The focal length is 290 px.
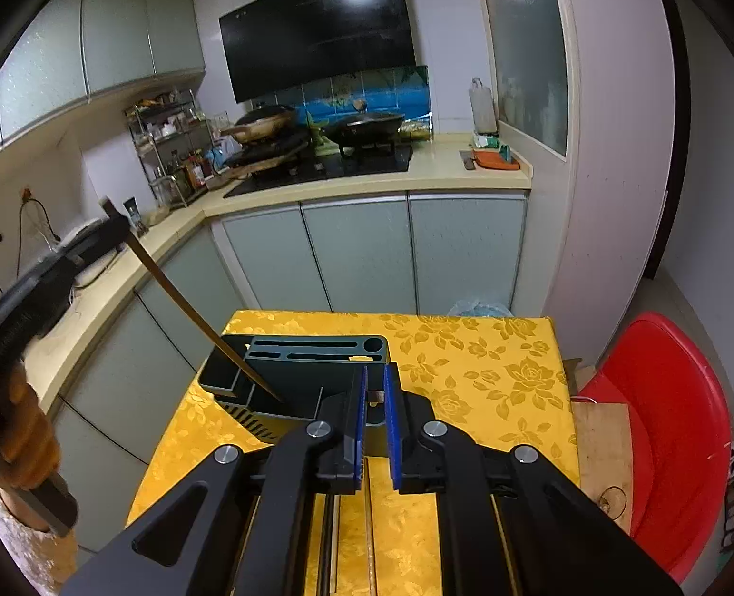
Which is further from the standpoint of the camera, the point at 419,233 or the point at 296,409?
the point at 419,233

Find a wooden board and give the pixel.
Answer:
(603,457)

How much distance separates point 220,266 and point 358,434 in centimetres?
125.8

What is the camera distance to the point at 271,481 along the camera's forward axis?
0.178ft

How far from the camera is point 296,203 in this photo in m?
0.941

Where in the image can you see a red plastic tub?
[677,414]

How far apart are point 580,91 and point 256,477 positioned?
2.271 feet

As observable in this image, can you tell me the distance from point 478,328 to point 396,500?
1.022ft

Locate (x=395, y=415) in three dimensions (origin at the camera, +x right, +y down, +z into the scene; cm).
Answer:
(0.8, 3.6, 8.4)

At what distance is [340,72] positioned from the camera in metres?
0.943

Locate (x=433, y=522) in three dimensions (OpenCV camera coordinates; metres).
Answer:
(0.077, 0.266, 0.264)

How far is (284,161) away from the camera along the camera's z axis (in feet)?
3.244

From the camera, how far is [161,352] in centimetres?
81.8

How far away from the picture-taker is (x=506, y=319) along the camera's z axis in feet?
1.589

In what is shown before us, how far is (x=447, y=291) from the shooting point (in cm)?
107.1

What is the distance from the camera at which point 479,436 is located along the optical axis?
0.339m

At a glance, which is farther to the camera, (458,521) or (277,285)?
(277,285)

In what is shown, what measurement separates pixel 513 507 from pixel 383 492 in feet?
1.056

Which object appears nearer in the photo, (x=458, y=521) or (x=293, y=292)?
(x=458, y=521)

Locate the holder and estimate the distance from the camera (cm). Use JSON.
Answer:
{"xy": [296, 371], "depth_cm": 29.9}

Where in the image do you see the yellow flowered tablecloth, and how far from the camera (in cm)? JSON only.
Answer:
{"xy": [477, 362], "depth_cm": 43.2}

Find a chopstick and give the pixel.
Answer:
(375, 396)
